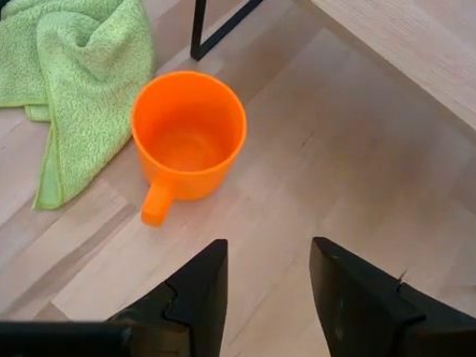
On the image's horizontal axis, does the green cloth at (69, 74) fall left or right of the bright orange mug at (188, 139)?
left
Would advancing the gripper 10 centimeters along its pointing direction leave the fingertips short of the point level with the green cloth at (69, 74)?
Yes
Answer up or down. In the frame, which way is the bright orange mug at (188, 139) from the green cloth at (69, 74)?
down
